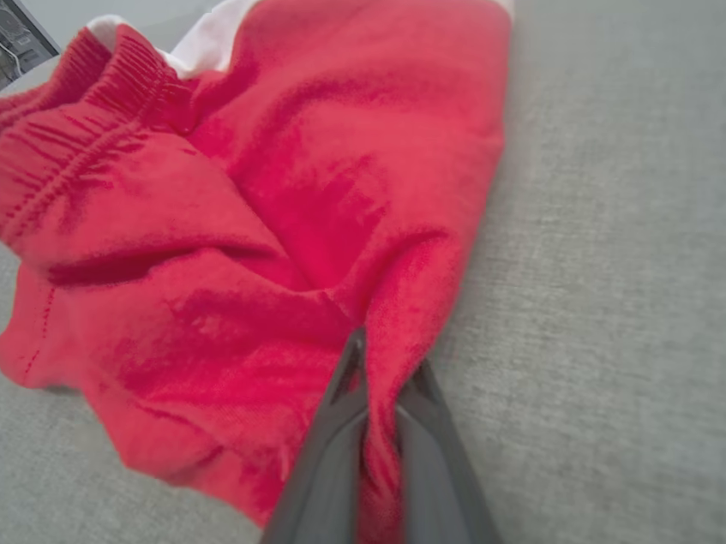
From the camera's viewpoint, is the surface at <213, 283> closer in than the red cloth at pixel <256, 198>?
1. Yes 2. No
1.
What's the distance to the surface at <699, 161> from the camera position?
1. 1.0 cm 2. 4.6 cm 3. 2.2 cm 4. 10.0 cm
4.
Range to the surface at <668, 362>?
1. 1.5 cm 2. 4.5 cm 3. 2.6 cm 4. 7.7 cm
4.
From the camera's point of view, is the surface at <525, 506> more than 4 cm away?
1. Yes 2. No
1.
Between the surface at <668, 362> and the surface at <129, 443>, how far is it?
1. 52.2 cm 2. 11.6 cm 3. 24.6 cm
2.
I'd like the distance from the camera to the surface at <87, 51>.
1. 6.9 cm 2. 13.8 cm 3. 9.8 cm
2.
